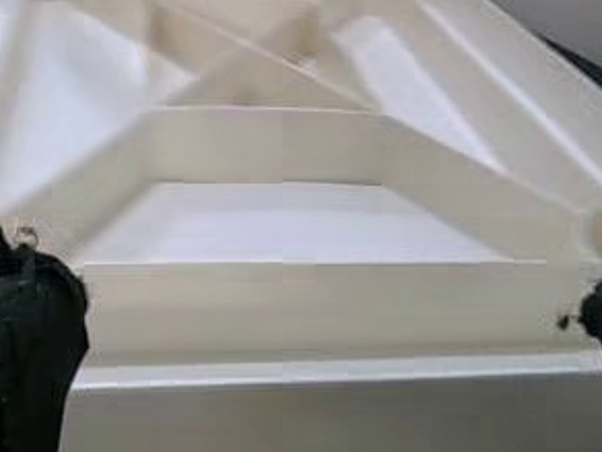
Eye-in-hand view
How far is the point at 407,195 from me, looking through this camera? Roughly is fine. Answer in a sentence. As far as I can tell, the point at 407,195 is 33 cm from the camera.
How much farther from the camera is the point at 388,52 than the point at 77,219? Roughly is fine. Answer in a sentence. Subtracting the depth of the point at 77,219 from that of the point at 388,52 gives 23 cm.
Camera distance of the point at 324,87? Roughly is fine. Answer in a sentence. The distance from the camera to the point at 324,87 comes out to 35 cm.
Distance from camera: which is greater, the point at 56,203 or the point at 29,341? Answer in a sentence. In this photo, of the point at 56,203 and the point at 29,341, the more distant one is the point at 56,203.
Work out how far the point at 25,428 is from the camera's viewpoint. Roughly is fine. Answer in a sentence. The point at 25,428 lies at roughly 8 cm from the camera.
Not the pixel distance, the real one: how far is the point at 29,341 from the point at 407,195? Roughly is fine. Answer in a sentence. The straight-line distance between the point at 29,341 and the point at 407,195 is 26 cm.
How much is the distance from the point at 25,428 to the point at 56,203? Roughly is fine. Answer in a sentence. Taking depth into account, the point at 25,428 and the point at 56,203 are 19 cm apart.
